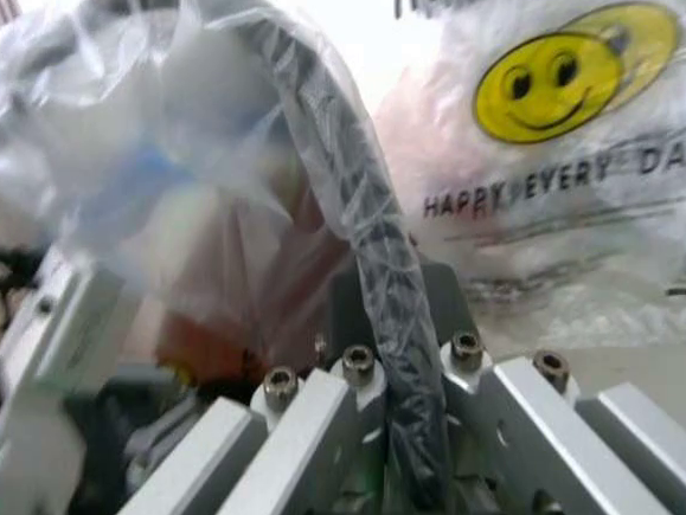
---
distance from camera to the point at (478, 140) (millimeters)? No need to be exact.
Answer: about 312 mm
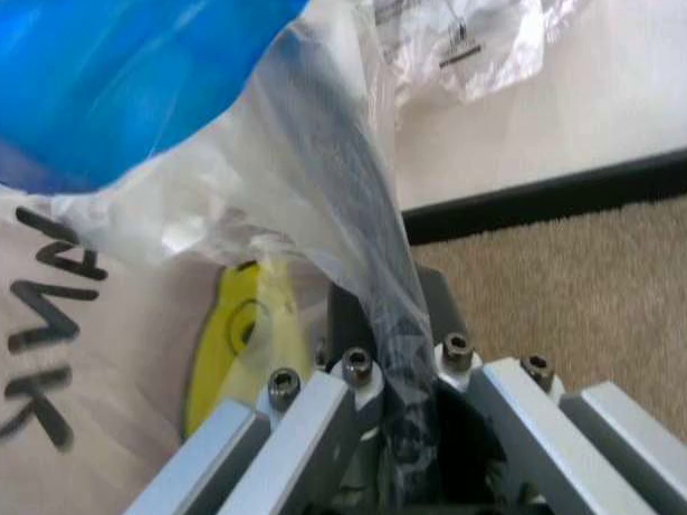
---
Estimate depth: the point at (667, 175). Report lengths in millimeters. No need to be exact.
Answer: about 390 mm
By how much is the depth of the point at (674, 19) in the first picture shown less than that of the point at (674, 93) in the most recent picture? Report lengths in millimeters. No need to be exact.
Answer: 82 mm
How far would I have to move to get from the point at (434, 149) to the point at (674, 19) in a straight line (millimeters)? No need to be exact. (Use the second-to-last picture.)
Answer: about 175 mm
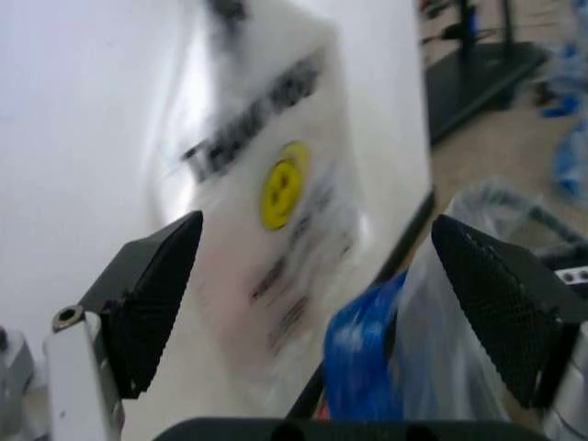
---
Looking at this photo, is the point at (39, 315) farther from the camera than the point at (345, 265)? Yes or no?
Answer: no
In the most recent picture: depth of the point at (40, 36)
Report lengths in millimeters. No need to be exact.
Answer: about 253 mm
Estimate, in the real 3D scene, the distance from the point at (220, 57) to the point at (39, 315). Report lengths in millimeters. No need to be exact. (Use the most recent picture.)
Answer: about 266 mm
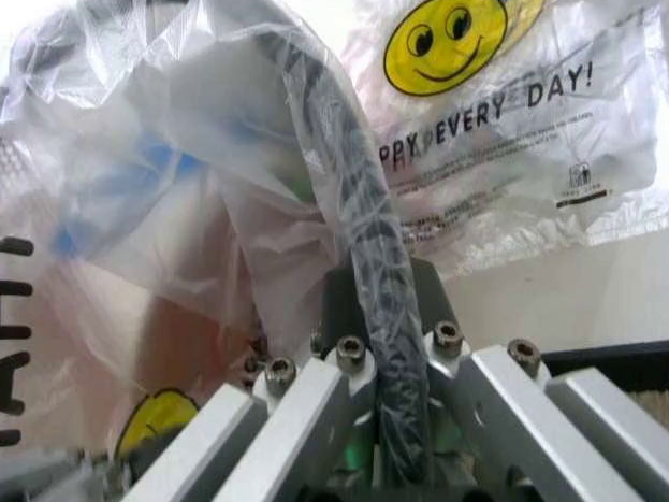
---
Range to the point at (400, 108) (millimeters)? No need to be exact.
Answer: about 316 mm
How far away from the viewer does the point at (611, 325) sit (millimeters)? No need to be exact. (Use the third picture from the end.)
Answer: about 369 mm
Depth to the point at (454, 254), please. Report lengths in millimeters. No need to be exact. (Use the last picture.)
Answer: about 339 mm
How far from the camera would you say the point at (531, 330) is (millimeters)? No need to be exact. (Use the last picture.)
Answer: about 408 mm
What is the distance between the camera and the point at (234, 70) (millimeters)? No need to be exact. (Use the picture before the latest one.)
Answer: about 351 mm
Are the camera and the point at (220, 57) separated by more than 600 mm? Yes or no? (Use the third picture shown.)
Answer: no
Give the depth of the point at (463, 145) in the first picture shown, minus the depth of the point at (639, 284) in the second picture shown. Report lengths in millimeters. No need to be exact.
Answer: -59 mm
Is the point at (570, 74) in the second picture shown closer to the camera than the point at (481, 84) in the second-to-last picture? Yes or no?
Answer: yes
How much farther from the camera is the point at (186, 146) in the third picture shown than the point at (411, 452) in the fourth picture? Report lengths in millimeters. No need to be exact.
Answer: 226 mm
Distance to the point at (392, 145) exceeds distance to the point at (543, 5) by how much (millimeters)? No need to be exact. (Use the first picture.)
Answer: about 62 mm
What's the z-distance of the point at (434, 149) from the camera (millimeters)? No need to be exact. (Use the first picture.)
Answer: about 329 mm
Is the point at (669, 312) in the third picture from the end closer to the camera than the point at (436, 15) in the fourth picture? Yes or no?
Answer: no
